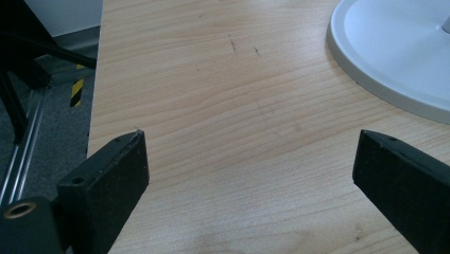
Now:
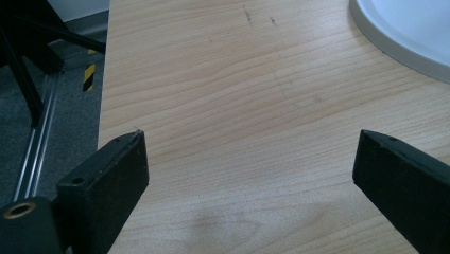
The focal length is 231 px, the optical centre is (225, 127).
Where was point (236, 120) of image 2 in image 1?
[221, 148]
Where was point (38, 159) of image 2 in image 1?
[21, 177]
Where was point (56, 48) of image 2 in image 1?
[44, 63]
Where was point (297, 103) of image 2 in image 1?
[279, 132]
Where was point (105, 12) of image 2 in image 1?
[95, 28]
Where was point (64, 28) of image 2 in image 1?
[52, 43]
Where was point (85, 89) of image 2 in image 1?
[72, 104]
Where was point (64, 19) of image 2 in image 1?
[53, 34]
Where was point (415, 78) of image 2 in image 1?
[385, 109]
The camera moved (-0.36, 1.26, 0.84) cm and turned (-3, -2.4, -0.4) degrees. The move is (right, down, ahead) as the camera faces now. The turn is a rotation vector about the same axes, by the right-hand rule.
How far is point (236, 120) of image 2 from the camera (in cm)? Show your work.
Same point in image 1: (221, 148)
Lens distortion: small
With the camera's turn undone = (221, 148) rotated by (3, 2.4, 0.4) degrees = (231, 136)
Disparity in y = 136 - 120 = 16 px
Pixels from centre = 136 - 127 = 9 px
Depth = (focal length * move down - pixels from centre * move ahead) / disparity = (231 * 1.26 - 9 * 0.84) / 16 = (291.06 - 7.56) / 16 = 283.5 / 16 = 17.7 cm
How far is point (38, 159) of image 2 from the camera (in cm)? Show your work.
Same point in image 1: (21, 177)
Lens distortion: small
With the camera's turn undone = (21, 177) rotated by (3, 2.4, 0.4) degrees = (39, 162)
Disparity in y = 162 - 159 = 3 px, too small to triangulate
Depth: about 89.7 cm
